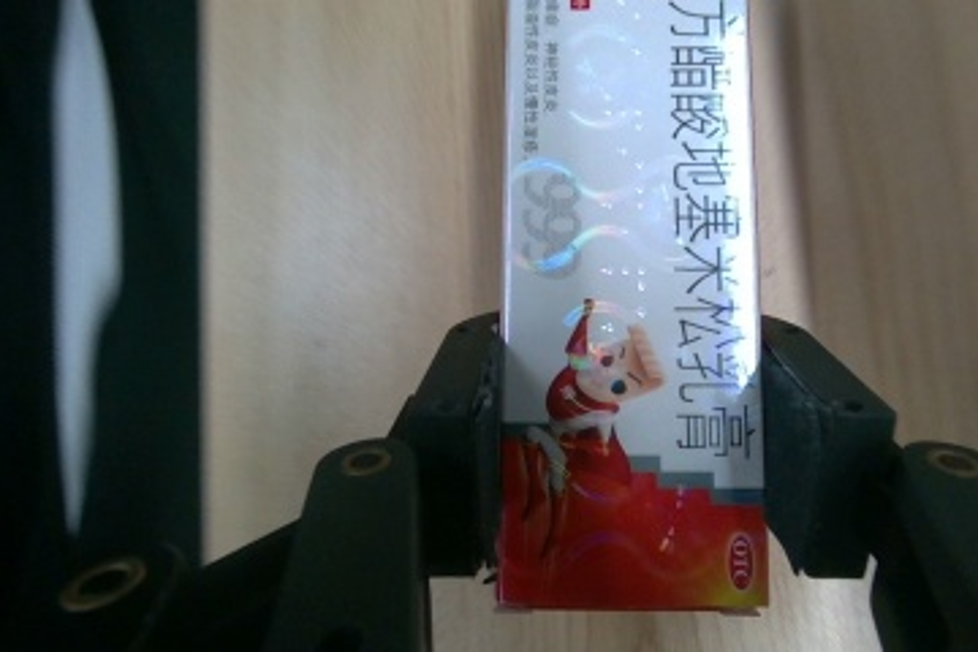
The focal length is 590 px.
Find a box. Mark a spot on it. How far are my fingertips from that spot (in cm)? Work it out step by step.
Where the fingertips would meet: pixel (619, 360), depth ≈ 11.2 cm
Box: pixel (631, 316), depth ≈ 9.2 cm
Ahead = object depth - fingertip depth = 9.2 - 11.2 = -2.0 cm
Right of the fingertips ≈ 0.0 cm
Down from the fingertips ≈ -0.8 cm
Straight-line distance = √(ahead² + right² + down²) = √((-2.0)² + 0.0² + (-0.8)²) = 2.2 cm
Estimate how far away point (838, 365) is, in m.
0.082
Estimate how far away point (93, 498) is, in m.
0.194
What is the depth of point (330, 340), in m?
0.138
